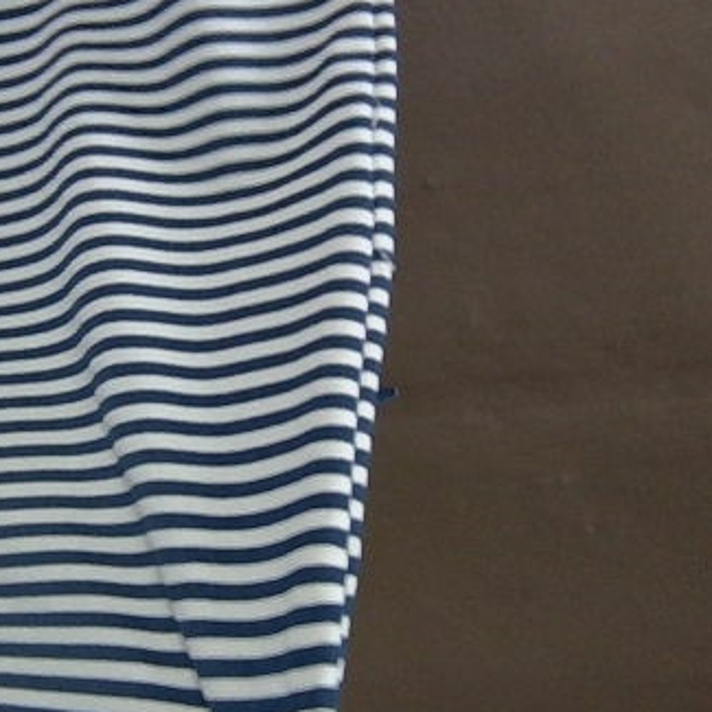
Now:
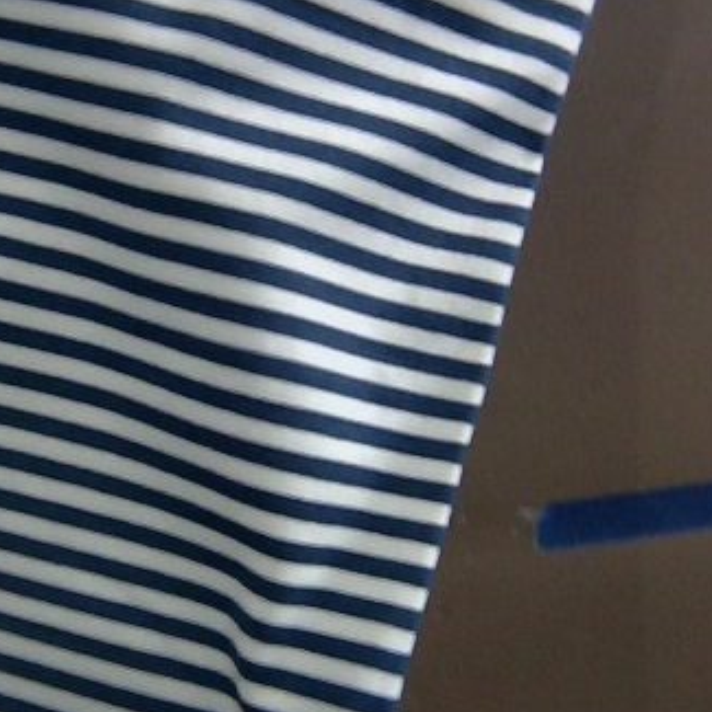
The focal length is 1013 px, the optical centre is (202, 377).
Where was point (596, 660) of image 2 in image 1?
out of view
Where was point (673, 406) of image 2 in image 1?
out of view
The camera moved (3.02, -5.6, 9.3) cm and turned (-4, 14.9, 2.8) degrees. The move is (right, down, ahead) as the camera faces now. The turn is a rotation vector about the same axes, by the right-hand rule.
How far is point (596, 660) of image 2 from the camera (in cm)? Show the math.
Match in image 1: out of view, so can't triangulate
Estimated depth ≈ 20.6 cm
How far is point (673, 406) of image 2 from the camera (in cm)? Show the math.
Match in image 1: out of view, so can't triangulate
Estimated depth ≈ 19.7 cm
